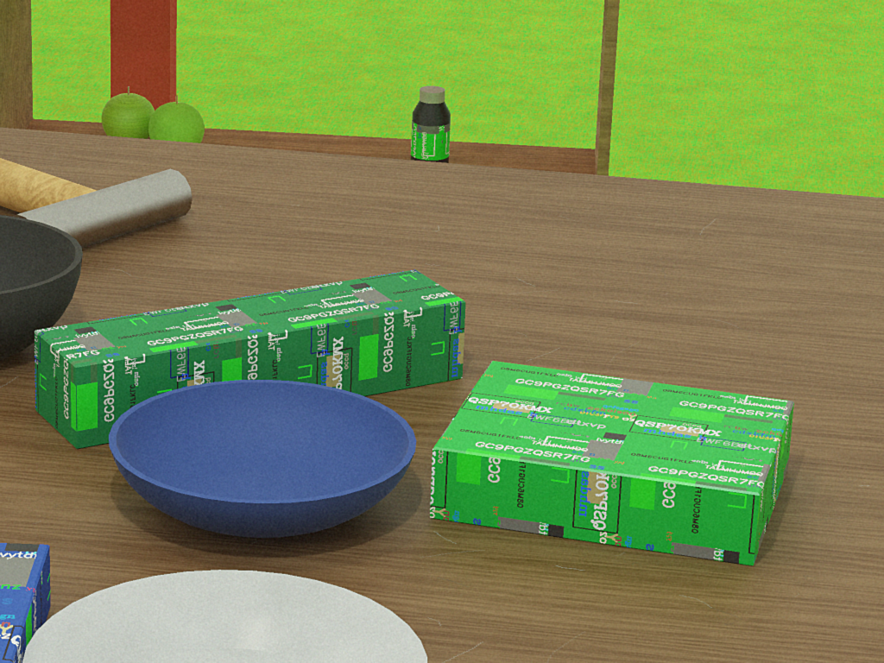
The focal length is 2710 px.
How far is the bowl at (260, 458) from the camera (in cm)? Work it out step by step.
Actual span ≈ 12.1 cm
Endpoints: (114, 458), (412, 458)
Apparent span = 412 - 114 = 298 px
Depth = focal length × actual span / apparent span = 2710 × 12.1 / 298 = 110.0 cm
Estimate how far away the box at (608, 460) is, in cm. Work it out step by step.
Actual span ≈ 14.8 cm
Endpoints: (441, 436), (781, 485)
Apparent span = √((781 - 441)² + (485 - 436)²) = 344 px
Depth = focal length × actual span / apparent span = 2710 × 14.8 / 344 = 116.6 cm
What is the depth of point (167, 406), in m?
1.162
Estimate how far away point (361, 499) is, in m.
1.084
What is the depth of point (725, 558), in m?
1.102
